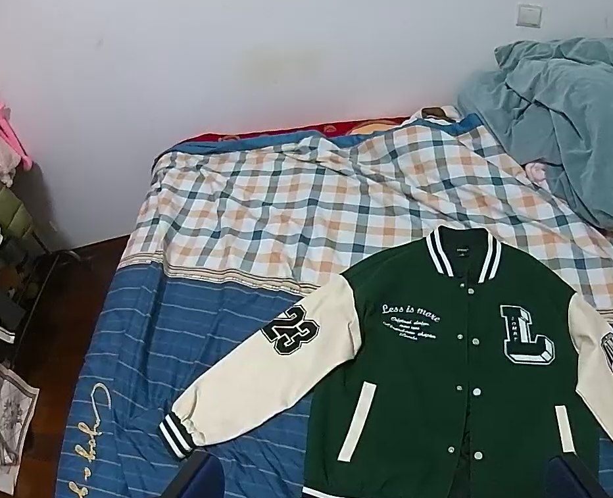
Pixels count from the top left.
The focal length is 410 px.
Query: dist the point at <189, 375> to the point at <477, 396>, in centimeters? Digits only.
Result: 57.6
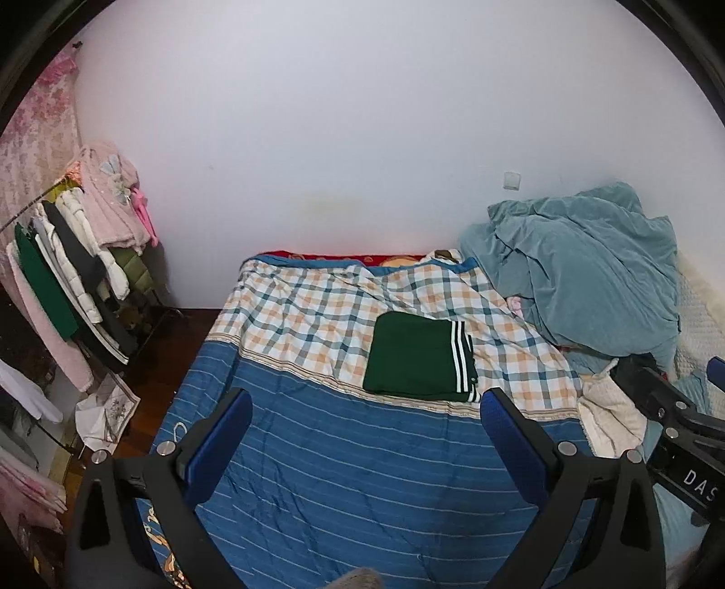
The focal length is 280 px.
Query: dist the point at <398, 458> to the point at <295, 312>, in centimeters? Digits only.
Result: 64.7
